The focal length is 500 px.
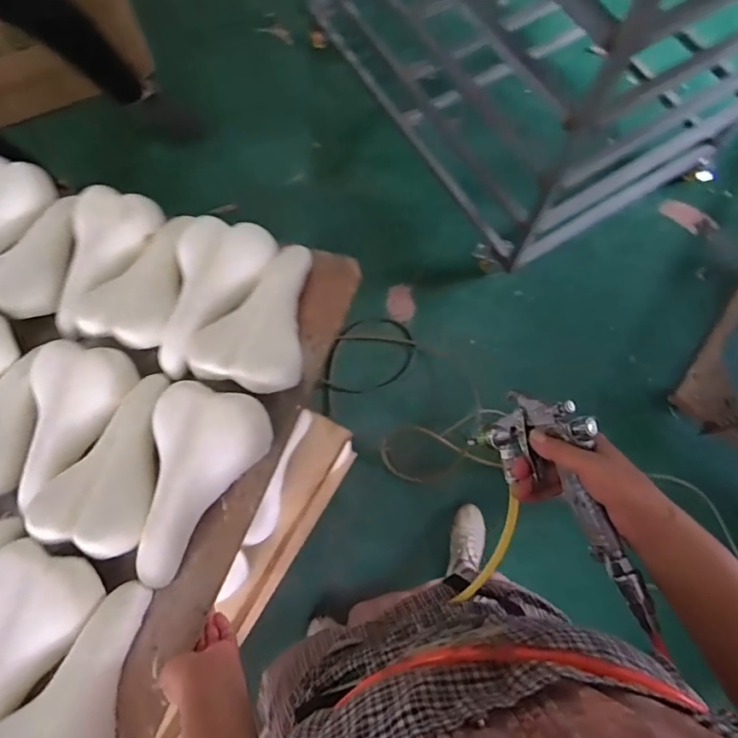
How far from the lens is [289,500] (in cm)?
93.4

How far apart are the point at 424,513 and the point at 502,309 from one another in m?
0.679

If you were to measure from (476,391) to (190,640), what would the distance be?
34.50 inches

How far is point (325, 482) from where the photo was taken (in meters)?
1.018

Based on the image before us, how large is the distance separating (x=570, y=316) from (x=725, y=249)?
0.503 metres

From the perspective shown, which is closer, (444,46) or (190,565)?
(190,565)

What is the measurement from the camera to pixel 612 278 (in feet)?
4.749

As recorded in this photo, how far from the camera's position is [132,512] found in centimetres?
65.0

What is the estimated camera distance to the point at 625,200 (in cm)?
145.2

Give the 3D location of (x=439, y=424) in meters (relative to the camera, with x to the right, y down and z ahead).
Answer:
(0.189, 0.150, 1.329)

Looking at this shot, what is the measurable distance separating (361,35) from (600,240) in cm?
91.0

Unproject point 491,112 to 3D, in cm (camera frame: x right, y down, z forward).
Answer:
(29.1, -61.0, 117.8)

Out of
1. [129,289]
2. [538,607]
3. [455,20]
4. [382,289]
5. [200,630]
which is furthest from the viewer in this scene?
[382,289]

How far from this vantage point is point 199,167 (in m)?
1.777

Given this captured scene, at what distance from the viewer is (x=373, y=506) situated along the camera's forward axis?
1.372 m

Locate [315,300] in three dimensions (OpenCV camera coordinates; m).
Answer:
(-0.083, -0.107, 0.768)

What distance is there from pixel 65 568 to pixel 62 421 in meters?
0.187

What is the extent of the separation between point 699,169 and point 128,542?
174.6 cm

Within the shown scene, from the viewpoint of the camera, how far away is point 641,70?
1.371m

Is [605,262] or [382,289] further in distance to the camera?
[382,289]

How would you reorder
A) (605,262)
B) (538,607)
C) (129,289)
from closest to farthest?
(538,607)
(129,289)
(605,262)

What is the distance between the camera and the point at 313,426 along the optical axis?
3.155ft

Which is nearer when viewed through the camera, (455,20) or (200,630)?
(200,630)
